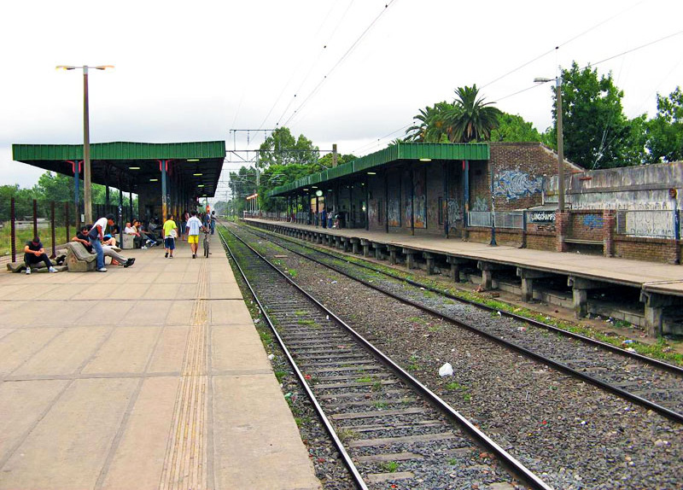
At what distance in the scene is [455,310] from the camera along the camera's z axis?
12.4m

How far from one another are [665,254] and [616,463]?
409 inches

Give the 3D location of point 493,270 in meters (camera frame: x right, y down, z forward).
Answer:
(3.91, 0.65, 15.96)

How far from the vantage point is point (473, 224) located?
25.2m

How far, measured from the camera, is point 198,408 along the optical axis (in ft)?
18.5

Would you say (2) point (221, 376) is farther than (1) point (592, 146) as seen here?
No

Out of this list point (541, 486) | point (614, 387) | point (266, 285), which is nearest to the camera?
point (541, 486)

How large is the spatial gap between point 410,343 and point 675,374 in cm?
358

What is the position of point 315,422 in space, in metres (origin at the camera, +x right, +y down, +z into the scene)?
(-0.25, 1.68, 5.87)

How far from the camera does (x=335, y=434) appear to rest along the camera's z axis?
17.6 ft

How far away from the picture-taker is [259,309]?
12.5 m

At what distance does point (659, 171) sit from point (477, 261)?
1003cm

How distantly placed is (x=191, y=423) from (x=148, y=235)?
25.2 m

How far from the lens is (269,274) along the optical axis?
20.0 meters

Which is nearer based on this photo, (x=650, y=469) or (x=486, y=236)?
(x=650, y=469)

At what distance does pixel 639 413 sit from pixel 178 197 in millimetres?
39701

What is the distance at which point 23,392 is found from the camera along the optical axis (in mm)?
6082

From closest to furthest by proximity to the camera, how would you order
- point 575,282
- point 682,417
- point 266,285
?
point 682,417, point 575,282, point 266,285

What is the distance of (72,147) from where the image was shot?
2614 cm

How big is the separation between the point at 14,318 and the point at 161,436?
21.2ft

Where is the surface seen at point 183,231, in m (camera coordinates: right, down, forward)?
(-11.58, -0.97, 45.22)

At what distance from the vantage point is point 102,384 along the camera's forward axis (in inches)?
251

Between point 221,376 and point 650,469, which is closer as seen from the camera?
point 650,469
